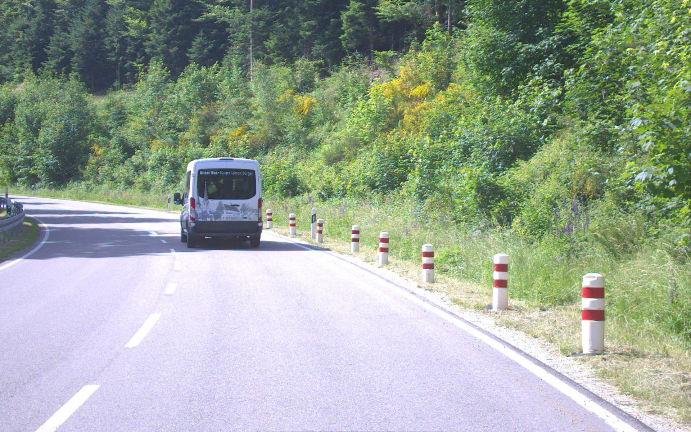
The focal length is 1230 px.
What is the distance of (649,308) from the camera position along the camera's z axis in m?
15.2

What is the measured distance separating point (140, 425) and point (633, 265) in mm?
12004

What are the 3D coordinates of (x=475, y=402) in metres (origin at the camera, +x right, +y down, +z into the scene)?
(0.98, 1.40, 9.10)

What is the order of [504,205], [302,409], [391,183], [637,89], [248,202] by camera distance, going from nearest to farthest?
[302,409] < [637,89] < [504,205] < [248,202] < [391,183]

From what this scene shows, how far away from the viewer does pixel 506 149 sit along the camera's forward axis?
3429cm

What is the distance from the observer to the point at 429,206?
38317 mm

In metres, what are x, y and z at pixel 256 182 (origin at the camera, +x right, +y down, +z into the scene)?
(-2.30, -0.77, 32.66)

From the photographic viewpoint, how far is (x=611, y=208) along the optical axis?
74.7 ft

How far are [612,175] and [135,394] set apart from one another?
51.7ft

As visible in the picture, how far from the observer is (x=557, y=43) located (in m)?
38.8

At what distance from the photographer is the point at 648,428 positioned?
806 centimetres

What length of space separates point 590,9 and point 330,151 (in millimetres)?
37555

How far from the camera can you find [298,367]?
1092 cm

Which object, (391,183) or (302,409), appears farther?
(391,183)

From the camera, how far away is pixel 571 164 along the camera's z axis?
28.6 m

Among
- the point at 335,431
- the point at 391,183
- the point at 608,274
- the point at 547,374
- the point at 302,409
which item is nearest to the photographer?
the point at 335,431

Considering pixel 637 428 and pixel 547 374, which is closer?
pixel 637 428

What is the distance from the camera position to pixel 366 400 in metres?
9.19

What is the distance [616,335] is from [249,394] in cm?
481

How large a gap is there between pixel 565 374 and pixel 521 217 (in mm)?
19339

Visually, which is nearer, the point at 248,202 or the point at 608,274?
the point at 608,274

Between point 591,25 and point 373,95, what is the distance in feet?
127

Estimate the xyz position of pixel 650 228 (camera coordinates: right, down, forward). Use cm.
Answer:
(483, 26, 1940)
